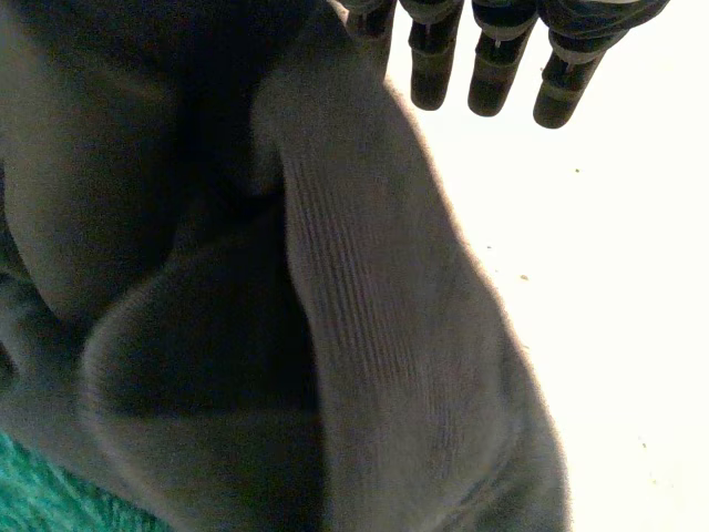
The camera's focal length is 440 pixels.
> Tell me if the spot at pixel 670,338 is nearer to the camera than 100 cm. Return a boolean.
True
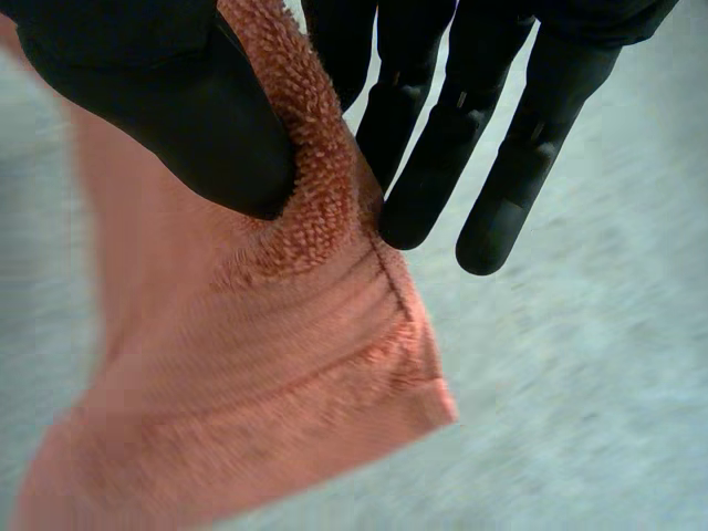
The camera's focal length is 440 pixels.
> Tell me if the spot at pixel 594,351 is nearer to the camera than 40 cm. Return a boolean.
False
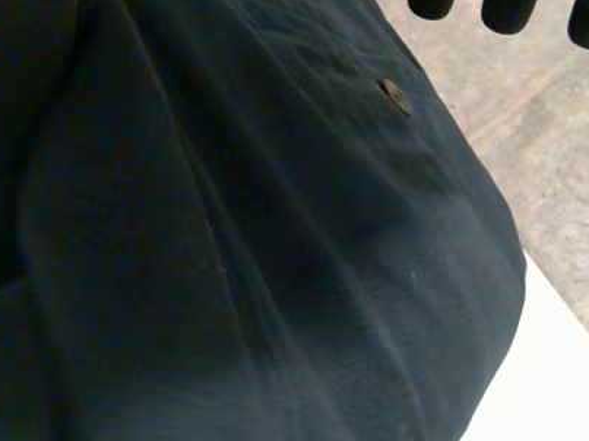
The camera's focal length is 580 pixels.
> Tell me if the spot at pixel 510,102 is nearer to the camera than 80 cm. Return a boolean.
True
